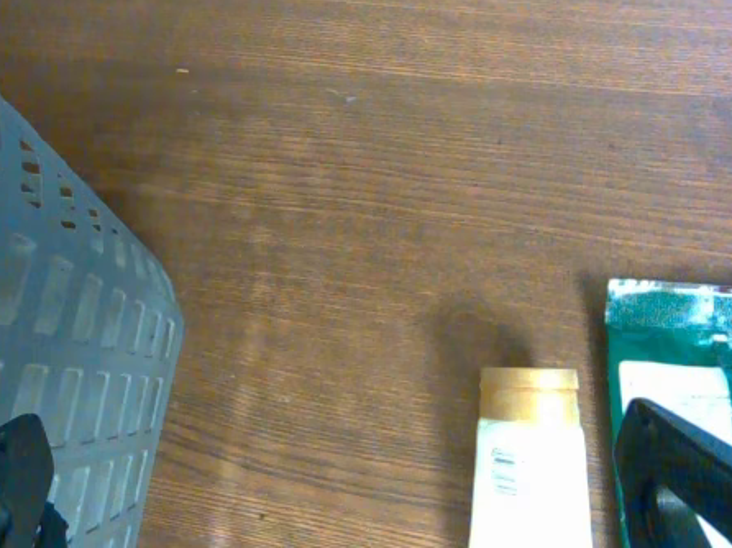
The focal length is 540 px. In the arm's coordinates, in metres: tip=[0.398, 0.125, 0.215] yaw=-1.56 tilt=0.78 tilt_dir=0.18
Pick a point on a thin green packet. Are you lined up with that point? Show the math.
Thin green packet: at (726, 351)
Where the gripper would land if lowered vertically: (380, 432)
Offset right in the image ≈ 0.184 m
Offset up in the image ≈ 0.042 m
Image right, in the arm's axes = (cos(yaw), sin(yaw)) = (cos(-1.56), sin(-1.56)) = (0.011, -1.000)
Image up, in the arm's axes = (-sin(yaw), cos(yaw)) = (1.000, 0.011)
Move = offset right × image right + offset up × image up = 0.184 × (0.011, -1.000) + 0.042 × (1.000, 0.011) = (0.044, -0.184) m
Target = tip + move = (0.398, 0.125) + (0.044, -0.184) = (0.442, -0.059) m
Length of the move = √(0.044² + (-0.184)²) = 0.189 m
Lined up (within 0.02 m)? 0.189 ≥ 0.02, so no
